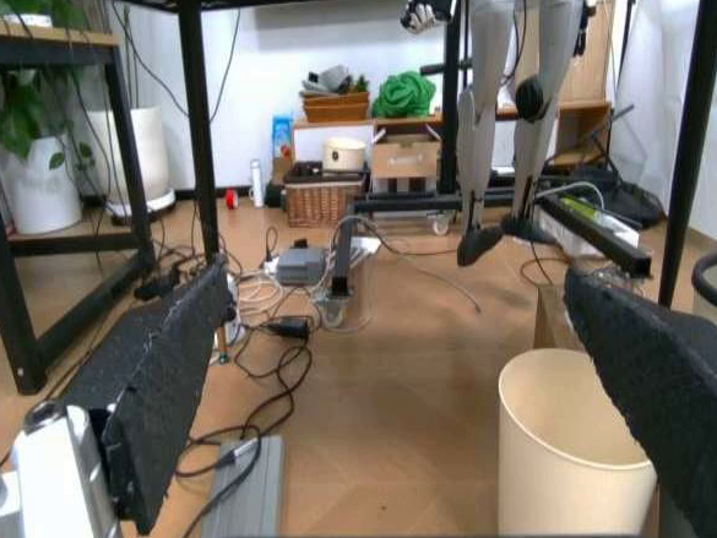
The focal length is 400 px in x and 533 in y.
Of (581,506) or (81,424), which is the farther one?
(581,506)

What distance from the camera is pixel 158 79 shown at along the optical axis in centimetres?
249.9

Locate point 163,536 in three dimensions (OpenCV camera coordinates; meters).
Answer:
(-0.375, 0.386, 0.751)

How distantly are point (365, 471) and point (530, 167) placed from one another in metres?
0.881

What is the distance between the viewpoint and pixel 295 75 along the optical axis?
97.98 inches

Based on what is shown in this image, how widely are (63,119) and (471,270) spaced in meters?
2.354

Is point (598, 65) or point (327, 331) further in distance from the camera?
point (598, 65)

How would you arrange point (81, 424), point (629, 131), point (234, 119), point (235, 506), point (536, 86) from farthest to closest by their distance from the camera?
point (234, 119) > point (629, 131) > point (536, 86) > point (235, 506) > point (81, 424)

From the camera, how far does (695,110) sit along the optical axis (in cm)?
87.2

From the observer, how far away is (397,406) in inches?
39.78

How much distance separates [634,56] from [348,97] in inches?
57.87

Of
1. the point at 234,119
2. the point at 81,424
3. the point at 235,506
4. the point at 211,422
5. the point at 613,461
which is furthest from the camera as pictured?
the point at 234,119

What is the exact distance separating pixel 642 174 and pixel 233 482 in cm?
222.0

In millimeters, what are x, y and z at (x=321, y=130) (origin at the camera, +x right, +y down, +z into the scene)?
(-207, -593, 2261)

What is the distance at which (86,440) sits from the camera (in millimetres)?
66

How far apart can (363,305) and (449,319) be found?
0.304 meters

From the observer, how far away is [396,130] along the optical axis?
88.59 inches

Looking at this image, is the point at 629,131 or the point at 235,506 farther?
the point at 629,131

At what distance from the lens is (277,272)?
1.586 metres

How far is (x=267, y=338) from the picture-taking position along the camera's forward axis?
129.4 centimetres

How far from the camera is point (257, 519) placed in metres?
0.719

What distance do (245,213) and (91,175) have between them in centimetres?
115.7

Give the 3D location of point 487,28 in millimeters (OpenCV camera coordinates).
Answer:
(333, -464, 1018)
